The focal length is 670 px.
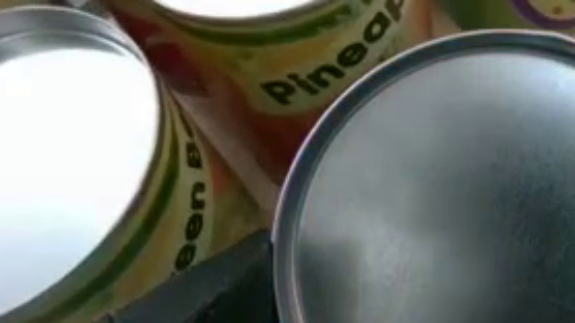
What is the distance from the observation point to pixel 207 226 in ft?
0.48

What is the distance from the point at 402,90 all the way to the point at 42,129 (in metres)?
0.07

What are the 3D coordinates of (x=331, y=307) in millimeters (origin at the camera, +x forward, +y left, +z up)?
(99, -7, -21)

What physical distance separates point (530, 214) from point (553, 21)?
137mm

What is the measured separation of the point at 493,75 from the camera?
10.3 cm

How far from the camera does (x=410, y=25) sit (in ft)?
0.51

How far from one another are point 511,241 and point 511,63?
0.096 feet

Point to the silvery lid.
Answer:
(509, 261)

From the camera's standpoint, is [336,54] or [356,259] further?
[336,54]

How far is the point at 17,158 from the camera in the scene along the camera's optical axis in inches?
5.24

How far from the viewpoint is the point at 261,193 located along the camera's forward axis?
22.4 centimetres

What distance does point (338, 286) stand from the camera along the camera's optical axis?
3.91 inches

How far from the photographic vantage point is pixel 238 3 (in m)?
0.14

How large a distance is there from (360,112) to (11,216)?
0.06m

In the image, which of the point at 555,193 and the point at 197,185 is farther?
the point at 197,185

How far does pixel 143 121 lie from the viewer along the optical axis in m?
0.13

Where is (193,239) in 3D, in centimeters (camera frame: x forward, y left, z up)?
(14.1, 1.8, -1.5)
